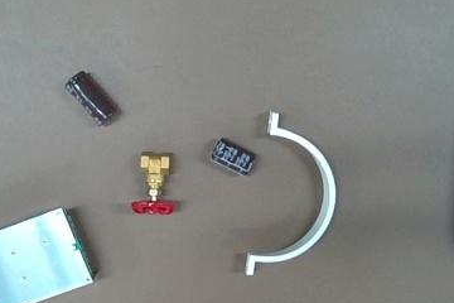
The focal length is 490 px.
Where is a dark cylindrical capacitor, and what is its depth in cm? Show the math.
Pixel: (81, 85)
Opposite edges: (73, 76), (111, 118)
Size in the image = sqrt((111 - 73)**2 + (118 - 76)**2) = 57 px
Actual size ~ 6.4 cm
Distance = focal length * actual size / size in the image = 490 * 6.4 / 57 = 55.0 cm
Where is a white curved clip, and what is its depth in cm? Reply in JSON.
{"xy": [314, 234], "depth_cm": 59.0}
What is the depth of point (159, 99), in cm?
58.7
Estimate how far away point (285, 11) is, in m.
0.56
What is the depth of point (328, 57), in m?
0.57
